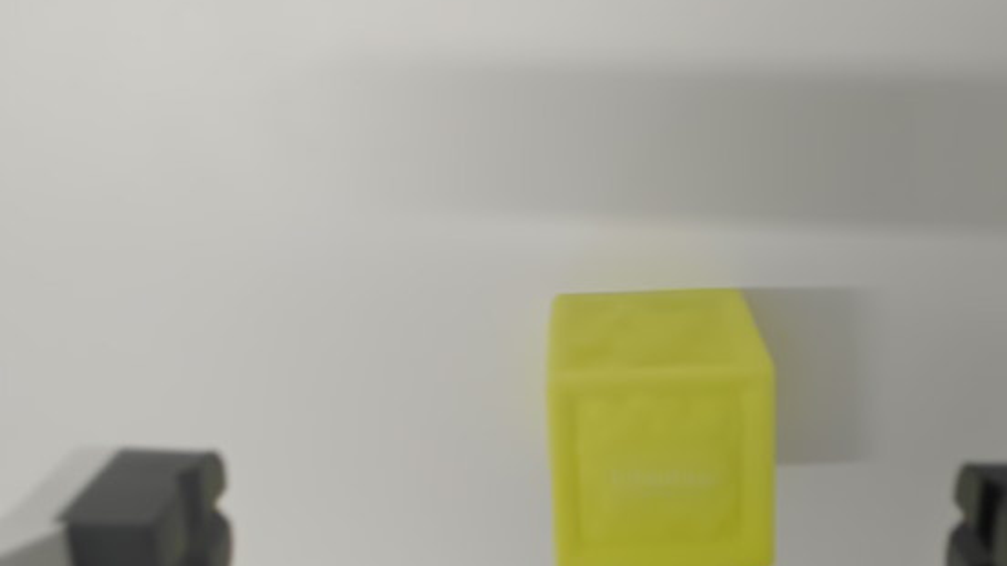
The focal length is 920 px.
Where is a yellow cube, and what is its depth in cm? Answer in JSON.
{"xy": [659, 377], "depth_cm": 21.5}
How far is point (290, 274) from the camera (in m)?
0.260
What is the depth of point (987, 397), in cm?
26.6
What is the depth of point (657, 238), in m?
0.256
